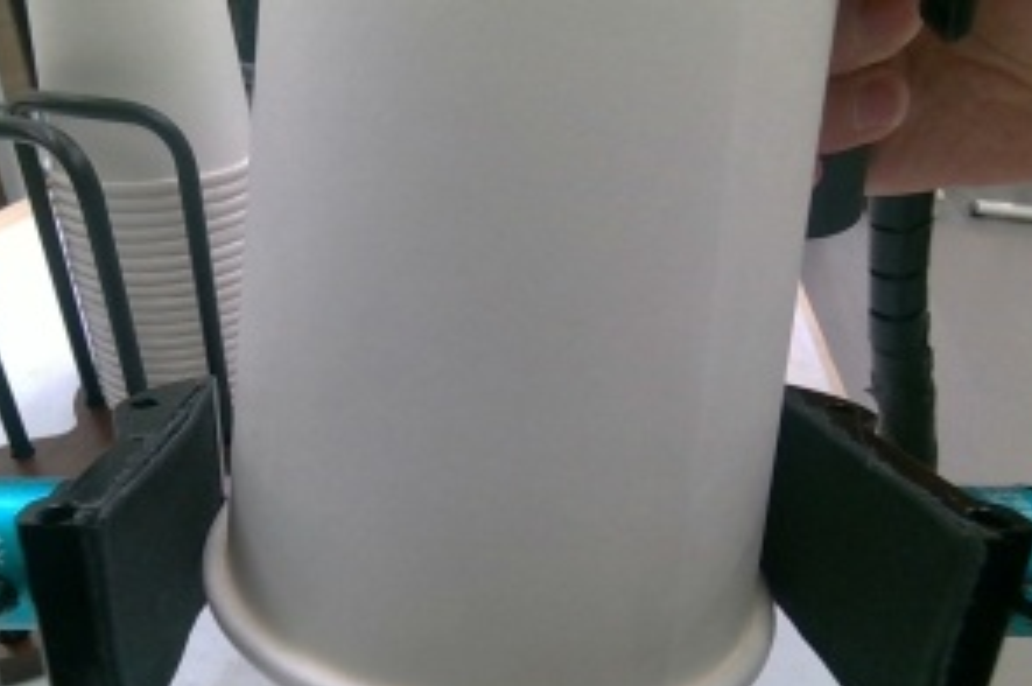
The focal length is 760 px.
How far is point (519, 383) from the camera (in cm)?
6.7
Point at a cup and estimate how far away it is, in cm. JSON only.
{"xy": [509, 351], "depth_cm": 6.7}
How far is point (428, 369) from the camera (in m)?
0.068
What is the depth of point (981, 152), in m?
0.178
